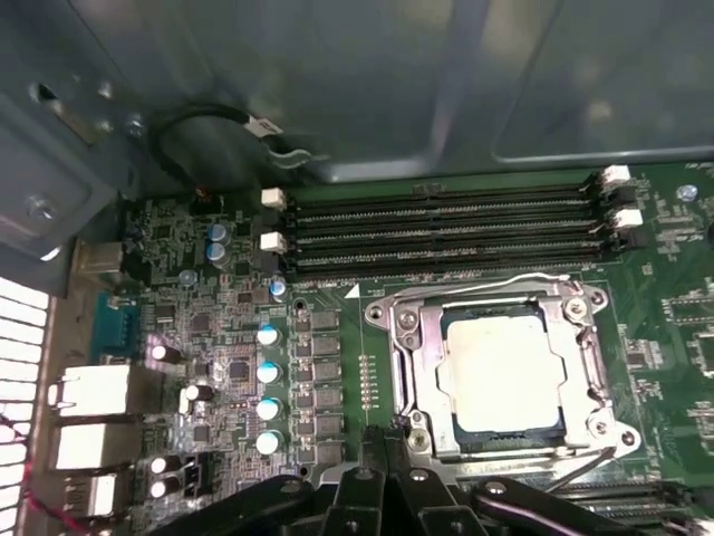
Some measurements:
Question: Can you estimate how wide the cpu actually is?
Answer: 5.0 cm

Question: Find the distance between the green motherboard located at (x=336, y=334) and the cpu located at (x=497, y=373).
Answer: 6.6 cm

